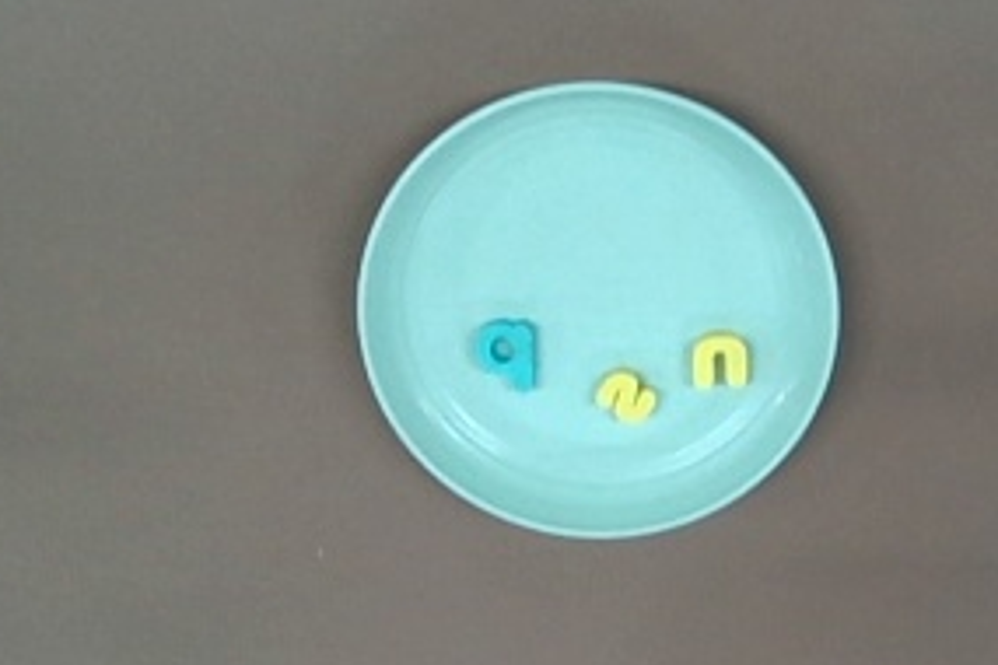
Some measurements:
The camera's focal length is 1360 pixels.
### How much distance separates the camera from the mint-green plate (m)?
Approximately 0.557 meters.

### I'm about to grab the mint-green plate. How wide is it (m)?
My estimate is 0.197 meters.

